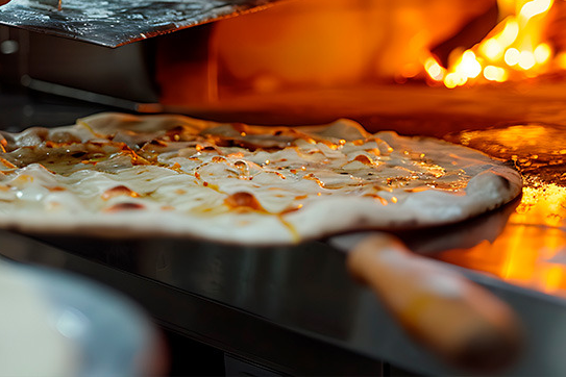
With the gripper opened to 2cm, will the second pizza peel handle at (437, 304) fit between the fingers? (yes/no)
no
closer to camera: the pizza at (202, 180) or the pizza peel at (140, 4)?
the pizza
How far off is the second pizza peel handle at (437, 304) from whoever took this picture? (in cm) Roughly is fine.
48cm
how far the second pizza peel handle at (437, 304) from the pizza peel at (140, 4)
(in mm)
384mm
